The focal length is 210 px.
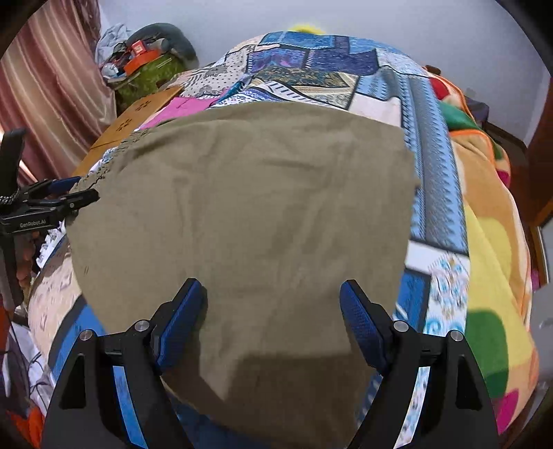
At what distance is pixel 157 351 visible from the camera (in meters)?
0.059

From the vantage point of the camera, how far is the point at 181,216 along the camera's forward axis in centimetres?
15.2

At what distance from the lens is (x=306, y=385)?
9.3 cm

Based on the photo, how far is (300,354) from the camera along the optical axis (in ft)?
0.334

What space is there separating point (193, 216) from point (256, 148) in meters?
0.088

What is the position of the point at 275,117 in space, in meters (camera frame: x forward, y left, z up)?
(0.218, -0.007, 0.126)

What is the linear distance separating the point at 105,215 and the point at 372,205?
0.796ft

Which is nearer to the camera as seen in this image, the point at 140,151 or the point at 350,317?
the point at 350,317

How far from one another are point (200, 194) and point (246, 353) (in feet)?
0.397

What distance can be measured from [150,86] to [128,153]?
143.6 cm

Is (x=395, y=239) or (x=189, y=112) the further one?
(x=189, y=112)

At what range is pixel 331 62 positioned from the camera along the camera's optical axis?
17.25 inches

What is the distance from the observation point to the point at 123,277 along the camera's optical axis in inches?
4.91

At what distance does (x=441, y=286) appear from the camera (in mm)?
132

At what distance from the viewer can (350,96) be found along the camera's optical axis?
0.984ft

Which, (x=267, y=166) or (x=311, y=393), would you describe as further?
(x=267, y=166)

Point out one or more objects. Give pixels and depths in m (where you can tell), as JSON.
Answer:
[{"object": "bright blanket", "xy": [490, 241]}, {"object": "pants", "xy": [249, 214], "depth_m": 0.150}]

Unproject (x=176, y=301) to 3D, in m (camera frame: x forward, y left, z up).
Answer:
(0.087, 0.043, -0.033)
